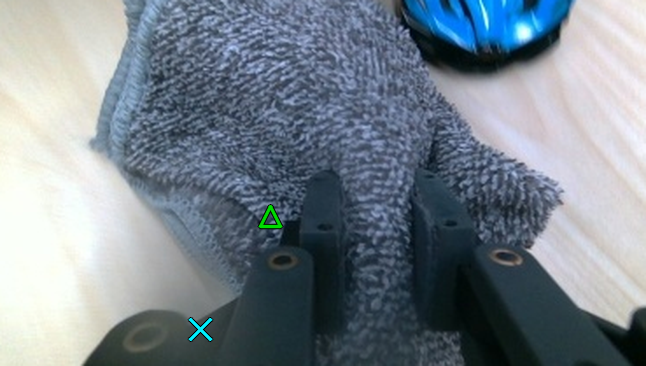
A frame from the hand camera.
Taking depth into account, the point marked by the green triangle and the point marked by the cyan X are 1.3 in apart.
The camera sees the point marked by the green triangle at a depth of 3.6 in.
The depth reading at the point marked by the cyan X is 2.4 in.
